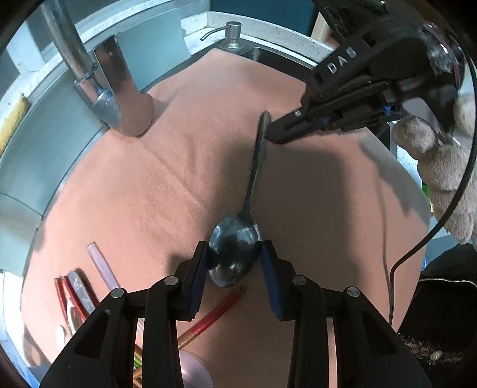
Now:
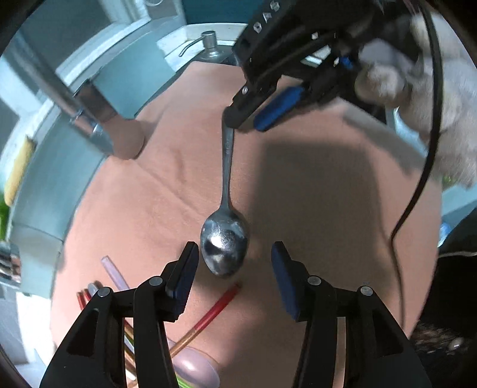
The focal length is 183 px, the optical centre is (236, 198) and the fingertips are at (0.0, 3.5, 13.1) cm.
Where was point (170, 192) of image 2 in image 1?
[178, 181]
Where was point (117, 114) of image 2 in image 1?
[131, 82]
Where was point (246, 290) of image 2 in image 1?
[248, 295]
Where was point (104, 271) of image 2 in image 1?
[89, 259]
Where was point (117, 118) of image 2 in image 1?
[129, 87]
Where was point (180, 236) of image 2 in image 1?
[183, 231]
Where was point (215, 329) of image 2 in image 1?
[212, 333]
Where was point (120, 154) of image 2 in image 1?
[123, 130]
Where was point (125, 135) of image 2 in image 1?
[133, 110]
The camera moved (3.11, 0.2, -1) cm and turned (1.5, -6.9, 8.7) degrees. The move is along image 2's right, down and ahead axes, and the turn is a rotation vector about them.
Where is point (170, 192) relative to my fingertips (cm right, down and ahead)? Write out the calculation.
Same point in image 1: (178, 181)
Lens distortion: small
Corrected for the turn = (178, 181) rotated by (-1.5, 6.9, -8.7) degrees = (200, 193)
Shift in x = 200 - 170 = 30 px
Pixels from centre = 200 - 236 = -36 px
Depth = (focal length × move right - pixels from centre × move ahead) / shift = (183 × 3.11 - (-36) × (-1)) / 30 = (569.13 - 36) / 30 = 533.13 / 30 = 17.8 cm
Right of the camera ≈ -6.6 cm
Down from the camera ≈ -0.6 cm
From the fingertips = (right, down, depth) - fingertips = (-6.6, -0.6, 17.8) - (0.0, 3.5, 13.1) = (-6.6, -4.1, 4.7) cm
Is that point where the fingertips would close? no
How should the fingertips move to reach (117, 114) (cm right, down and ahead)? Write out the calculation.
Same point in image 1: (131, 82)
Lens distortion: too large to triangulate
Depth ≈ 14.4 cm
Right of the camera ≈ -12.1 cm
Down from the camera ≈ -8.6 cm
From the fingertips = (right, down, depth) - fingertips = (-12.1, -8.6, 14.4) - (0.0, 3.5, 13.1) = (-12.1, -12.1, 1.3) cm
Is that point where the fingertips would close? no
